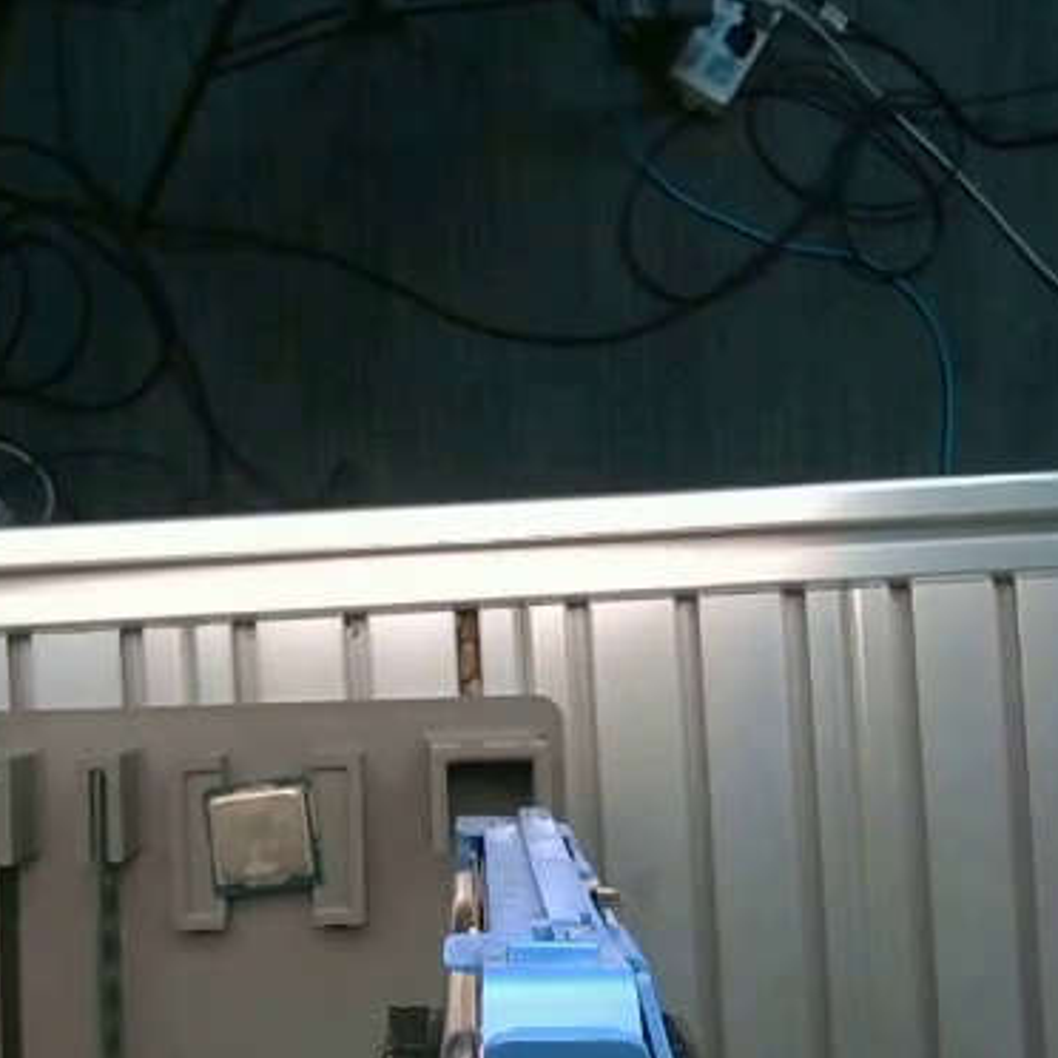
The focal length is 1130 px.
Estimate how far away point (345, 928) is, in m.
0.390
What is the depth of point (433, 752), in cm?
36.4
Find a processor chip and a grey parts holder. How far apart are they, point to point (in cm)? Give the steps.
Processor chip: pixel (260, 823), depth ≈ 38.0 cm
Grey parts holder: pixel (152, 996), depth ≈ 38.8 cm
Gap in the image plane ≈ 7.3 cm
Depth gap = 38.8 − 38.0 = 0.8 cm
Straight-line distance = √(gap in the image plane² + depth gap²) = √(7.3² + 0.8²) = 7.3 cm
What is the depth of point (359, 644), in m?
0.403
